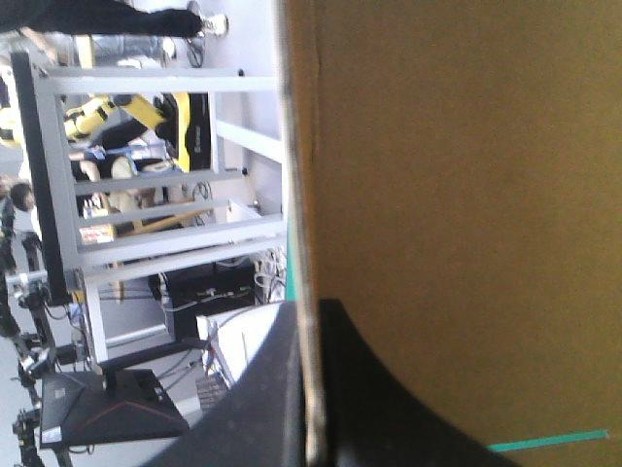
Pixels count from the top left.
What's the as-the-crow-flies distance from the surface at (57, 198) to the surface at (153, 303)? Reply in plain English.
Measured in 3D, the distance from the surface at (57, 198) to the surface at (153, 303) is 3.0 ft.
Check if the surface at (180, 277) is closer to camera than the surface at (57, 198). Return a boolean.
False
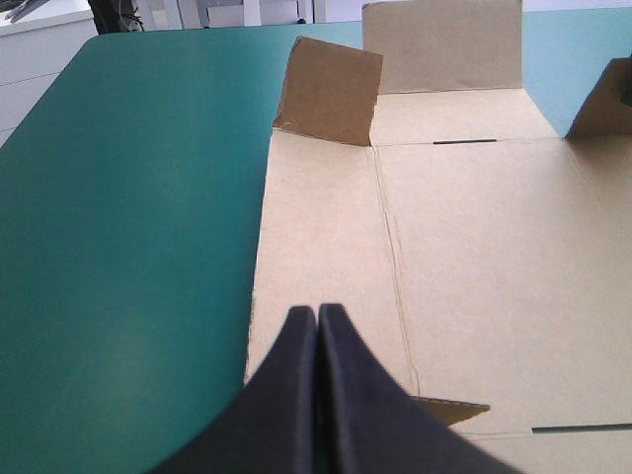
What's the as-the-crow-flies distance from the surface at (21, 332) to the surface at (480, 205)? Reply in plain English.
Measured in 3D, the distance from the surface at (21, 332) to the surface at (480, 205) is 1.1 ft.
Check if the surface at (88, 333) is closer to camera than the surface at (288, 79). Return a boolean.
True
